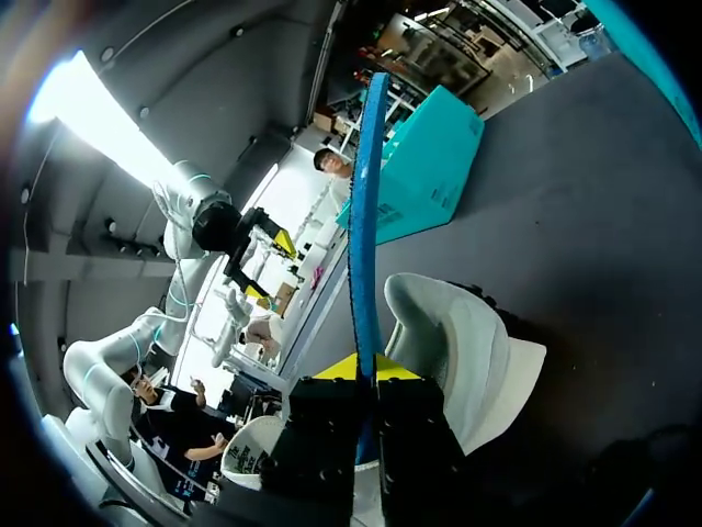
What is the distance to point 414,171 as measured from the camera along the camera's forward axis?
333 millimetres

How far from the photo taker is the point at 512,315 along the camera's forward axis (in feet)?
0.562

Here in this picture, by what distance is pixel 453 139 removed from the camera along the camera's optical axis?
36.6 cm

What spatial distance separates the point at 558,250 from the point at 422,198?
8.92 inches

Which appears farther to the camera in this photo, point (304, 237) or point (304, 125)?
point (304, 125)

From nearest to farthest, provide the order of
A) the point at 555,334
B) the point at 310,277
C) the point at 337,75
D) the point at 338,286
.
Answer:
the point at 555,334, the point at 338,286, the point at 310,277, the point at 337,75

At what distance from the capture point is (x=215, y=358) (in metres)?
1.476

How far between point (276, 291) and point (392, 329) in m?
4.398

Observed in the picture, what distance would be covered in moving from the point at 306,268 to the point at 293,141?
4.012 m

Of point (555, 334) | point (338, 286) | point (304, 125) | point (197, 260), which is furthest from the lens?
point (304, 125)

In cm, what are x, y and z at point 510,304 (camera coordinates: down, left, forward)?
(3.1, -12.9, 17.9)

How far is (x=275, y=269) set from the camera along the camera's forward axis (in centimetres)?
428.9

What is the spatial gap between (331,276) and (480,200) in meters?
0.993

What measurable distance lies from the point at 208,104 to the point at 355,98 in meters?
2.316

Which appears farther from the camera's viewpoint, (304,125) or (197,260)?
(304,125)

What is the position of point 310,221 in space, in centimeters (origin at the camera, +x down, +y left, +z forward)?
(-89.1, 104.6, 404.2)

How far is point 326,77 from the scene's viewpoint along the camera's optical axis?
3.195 metres

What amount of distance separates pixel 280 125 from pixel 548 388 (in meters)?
5.860

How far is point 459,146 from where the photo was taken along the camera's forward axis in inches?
14.56

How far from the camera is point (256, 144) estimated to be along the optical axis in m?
4.179

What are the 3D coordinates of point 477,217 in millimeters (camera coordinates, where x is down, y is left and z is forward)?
(-73, -152, 290)

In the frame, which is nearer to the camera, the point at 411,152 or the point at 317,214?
the point at 411,152

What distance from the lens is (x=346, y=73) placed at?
8.069 feet
